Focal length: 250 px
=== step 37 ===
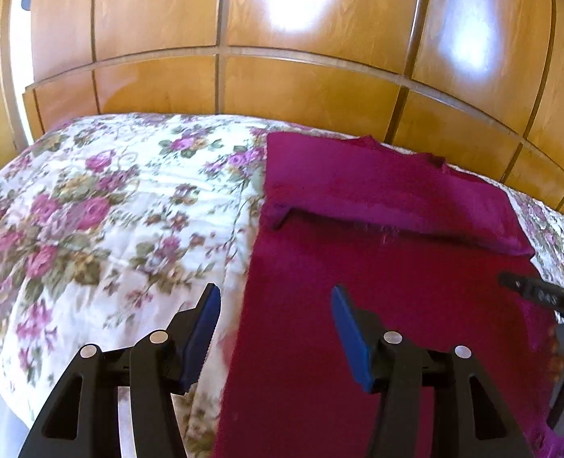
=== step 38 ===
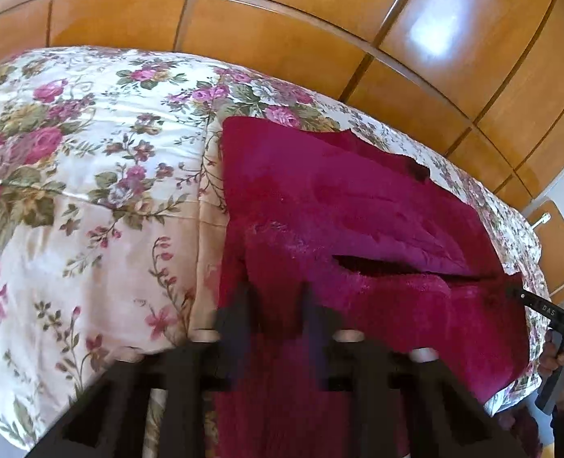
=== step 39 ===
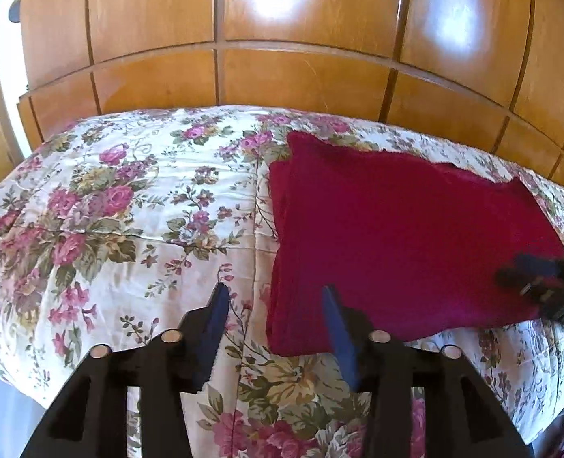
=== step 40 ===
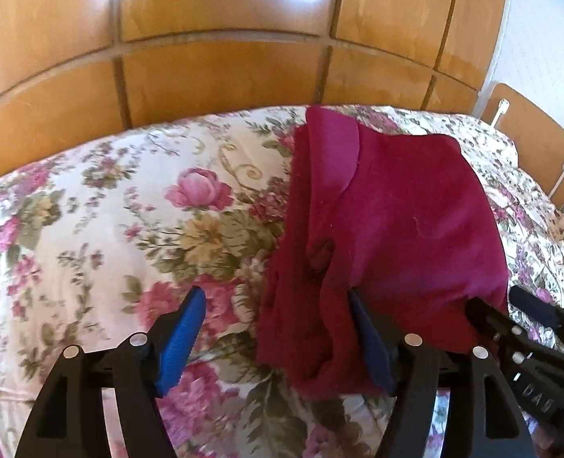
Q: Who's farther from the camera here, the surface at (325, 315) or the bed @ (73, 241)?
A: The bed @ (73, 241)
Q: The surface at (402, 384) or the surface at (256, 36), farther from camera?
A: The surface at (256, 36)
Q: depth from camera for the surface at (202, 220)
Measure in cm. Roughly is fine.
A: 20 cm
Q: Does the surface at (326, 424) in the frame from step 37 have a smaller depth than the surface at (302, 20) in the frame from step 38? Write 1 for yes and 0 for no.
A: 1
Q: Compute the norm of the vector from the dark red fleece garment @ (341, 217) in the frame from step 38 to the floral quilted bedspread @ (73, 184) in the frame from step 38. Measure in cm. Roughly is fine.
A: 21 cm
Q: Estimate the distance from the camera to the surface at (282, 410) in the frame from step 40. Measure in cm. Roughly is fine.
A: 11 cm
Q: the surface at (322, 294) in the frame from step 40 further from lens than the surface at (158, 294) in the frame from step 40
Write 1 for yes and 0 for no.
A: 0
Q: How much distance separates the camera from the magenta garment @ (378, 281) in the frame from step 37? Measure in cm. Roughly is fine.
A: 20 cm
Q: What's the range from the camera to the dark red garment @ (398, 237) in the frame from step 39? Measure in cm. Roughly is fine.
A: 19 cm
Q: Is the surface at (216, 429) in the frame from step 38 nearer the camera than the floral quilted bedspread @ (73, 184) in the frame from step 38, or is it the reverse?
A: The surface at (216, 429) in the frame from step 38
